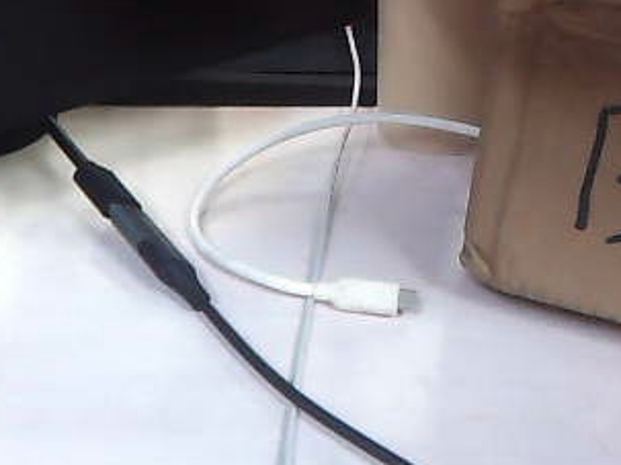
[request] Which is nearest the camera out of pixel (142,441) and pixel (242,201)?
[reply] pixel (142,441)
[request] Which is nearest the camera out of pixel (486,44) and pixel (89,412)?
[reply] pixel (89,412)
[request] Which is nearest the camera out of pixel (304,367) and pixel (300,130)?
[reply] pixel (304,367)
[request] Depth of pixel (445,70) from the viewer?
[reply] about 44.2 cm
